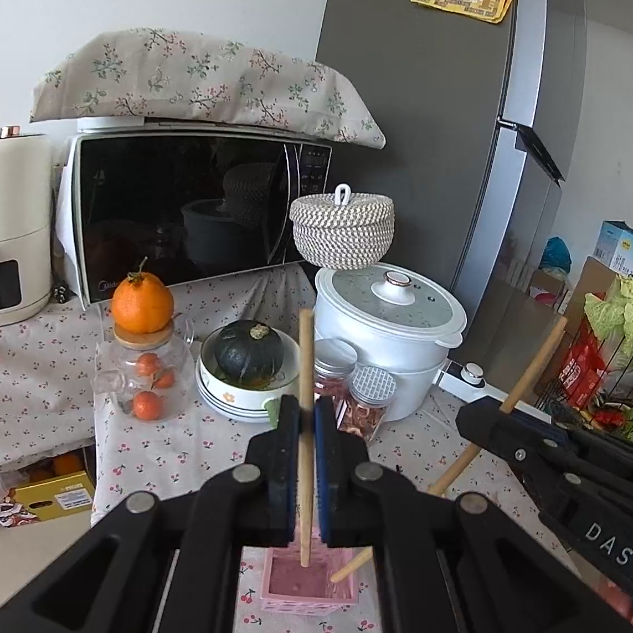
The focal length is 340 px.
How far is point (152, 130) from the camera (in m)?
0.37
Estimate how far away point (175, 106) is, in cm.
34.7
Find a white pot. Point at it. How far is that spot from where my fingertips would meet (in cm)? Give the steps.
Where the fingertips would meet: at (305, 409), depth ≈ 13.1 cm
White pot: at (402, 323), depth ≈ 42.9 cm
Ahead = object depth - fingertip depth = 42.9 - 13.1 = 29.8 cm
Right of the fingertips ≈ 12.5 cm
Down from the fingertips ≈ -3.1 cm
Total distance = sqrt(ahead^2 + right^2 + down^2) = sqrt(29.8^2 + 12.5^2 + (-3.1)^2) = 32.5 cm
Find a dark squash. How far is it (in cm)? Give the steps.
Location: (248, 350)
Edge pixels: (214, 343), (282, 363)
Size in the image = sqrt((282 - 214)^2 + (363 - 343)^2) = 71 px
Actual size ≈ 9.8 cm
Depth = focal length * actual size / size in the image = 340 * 9.8 / 71 = 46.9 cm
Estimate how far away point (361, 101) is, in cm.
52.1
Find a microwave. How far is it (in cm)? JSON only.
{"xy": [186, 197], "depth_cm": 46.1}
